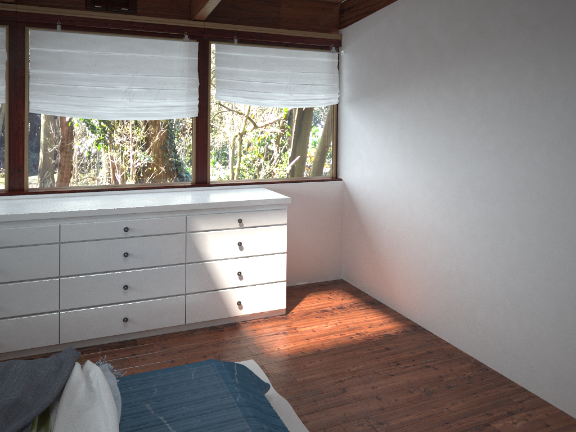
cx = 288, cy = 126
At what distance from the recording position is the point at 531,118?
8.76 feet

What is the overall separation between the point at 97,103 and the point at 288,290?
2188 millimetres

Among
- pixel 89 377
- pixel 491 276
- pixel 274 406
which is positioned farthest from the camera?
pixel 491 276

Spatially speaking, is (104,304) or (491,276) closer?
(491,276)

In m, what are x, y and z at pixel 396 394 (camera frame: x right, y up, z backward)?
(0.58, -1.43, -2.62)

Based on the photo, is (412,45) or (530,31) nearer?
(530,31)

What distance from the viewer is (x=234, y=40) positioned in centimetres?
410

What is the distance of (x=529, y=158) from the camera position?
8.79 feet

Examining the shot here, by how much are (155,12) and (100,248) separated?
1.91 metres

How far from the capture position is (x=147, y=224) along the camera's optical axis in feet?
10.6

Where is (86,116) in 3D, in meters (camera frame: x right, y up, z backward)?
(-1.50, 0.08, -3.65)

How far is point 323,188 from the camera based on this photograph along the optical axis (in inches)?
174

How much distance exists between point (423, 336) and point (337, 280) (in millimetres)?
1220

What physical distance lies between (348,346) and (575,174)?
1738 millimetres

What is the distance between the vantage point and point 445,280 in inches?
129

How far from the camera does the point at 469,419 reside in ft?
7.91

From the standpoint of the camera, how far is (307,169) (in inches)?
177

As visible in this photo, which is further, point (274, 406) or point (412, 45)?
point (412, 45)

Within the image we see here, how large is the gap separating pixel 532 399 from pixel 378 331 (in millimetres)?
1044

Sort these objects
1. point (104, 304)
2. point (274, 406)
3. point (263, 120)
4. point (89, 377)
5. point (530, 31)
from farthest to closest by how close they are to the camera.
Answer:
point (263, 120) > point (104, 304) > point (530, 31) > point (274, 406) > point (89, 377)

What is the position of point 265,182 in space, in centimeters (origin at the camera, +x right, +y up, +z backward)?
(-20, -48, -423)

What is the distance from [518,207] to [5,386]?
2577 millimetres

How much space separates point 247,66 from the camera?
416 centimetres
